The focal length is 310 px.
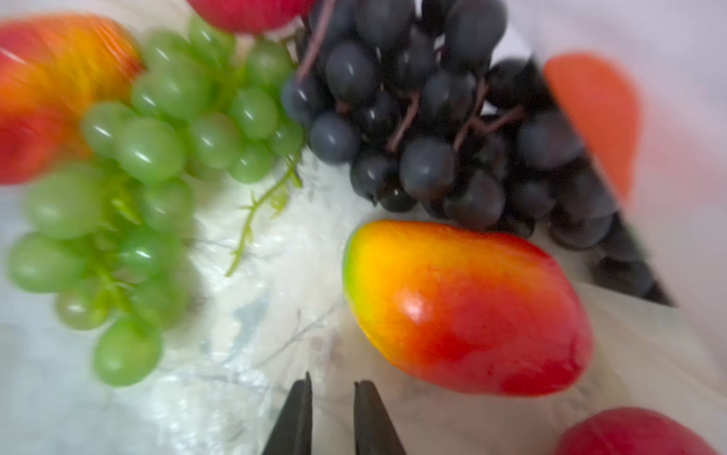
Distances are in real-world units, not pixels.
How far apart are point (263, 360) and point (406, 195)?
0.260 ft

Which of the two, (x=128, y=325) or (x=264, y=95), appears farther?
(x=264, y=95)

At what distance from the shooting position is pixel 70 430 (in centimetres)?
9.7

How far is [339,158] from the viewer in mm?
113

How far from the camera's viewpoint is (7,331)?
0.100m

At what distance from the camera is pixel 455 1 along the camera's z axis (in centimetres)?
10.0

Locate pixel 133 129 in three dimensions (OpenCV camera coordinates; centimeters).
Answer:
(-6.9, -2.7, 8.6)

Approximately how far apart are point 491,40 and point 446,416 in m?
0.122

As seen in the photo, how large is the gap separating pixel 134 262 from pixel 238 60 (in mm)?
78

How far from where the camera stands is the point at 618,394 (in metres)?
0.136

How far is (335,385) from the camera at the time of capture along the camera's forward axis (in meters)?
0.117

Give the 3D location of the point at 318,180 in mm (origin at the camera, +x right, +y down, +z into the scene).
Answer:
(-21, -20, 137)

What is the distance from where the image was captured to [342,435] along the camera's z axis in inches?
4.45

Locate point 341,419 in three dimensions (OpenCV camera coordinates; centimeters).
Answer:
(-0.9, 6.5, 11.4)

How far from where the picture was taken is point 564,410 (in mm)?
130

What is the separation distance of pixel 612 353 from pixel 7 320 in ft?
0.773

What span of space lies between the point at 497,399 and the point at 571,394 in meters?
0.031

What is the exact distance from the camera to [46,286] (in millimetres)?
82

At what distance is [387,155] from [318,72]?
3.6 cm
